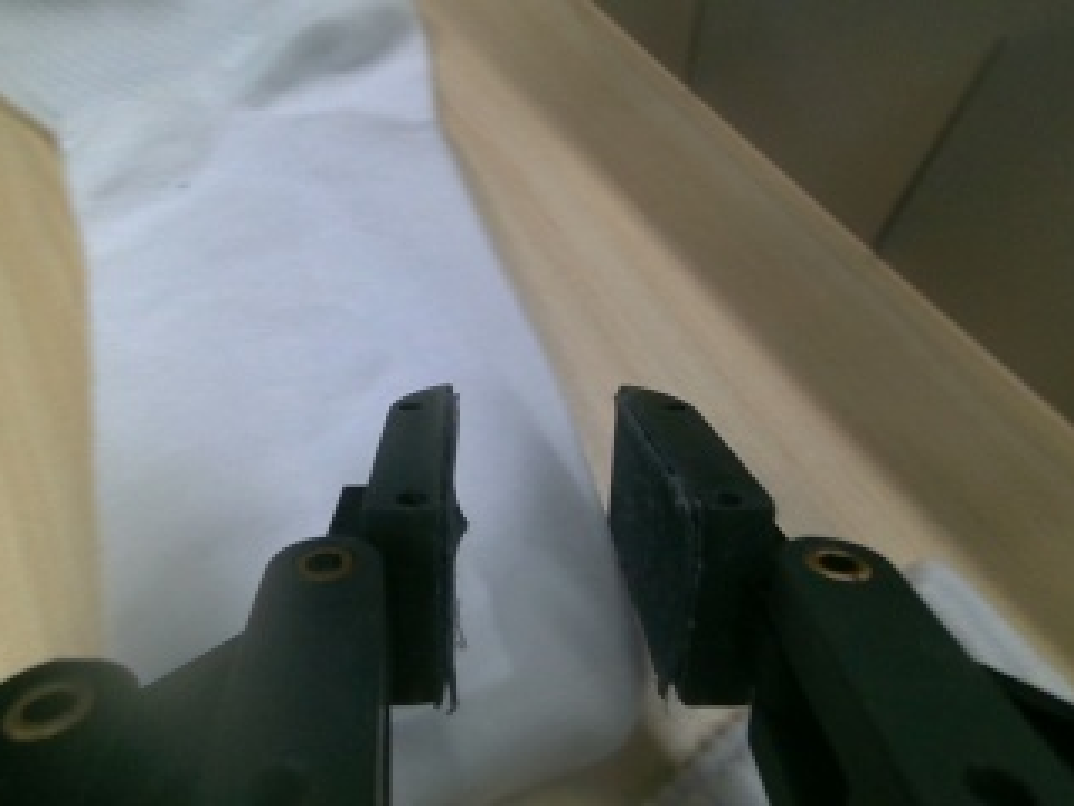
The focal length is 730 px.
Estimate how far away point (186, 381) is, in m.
0.14
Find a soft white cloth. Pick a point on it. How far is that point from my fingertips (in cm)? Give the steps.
Where the fingertips would meet: pixel (529, 444), depth ≈ 11.2 cm
Soft white cloth: pixel (303, 293), depth ≈ 15.1 cm
Forward = object depth − fingertip depth = 15.1 − 11.2 = 3.9 cm
Right of the fingertips ≈ -4.4 cm
Down from the fingertips ≈ -2.9 cm
Distance = √(forward² + right² + down²) = √(3.9² + (-4.4)² + (-2.9)²) = 6.6 cm
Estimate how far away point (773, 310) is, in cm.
14.1
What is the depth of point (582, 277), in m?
0.15
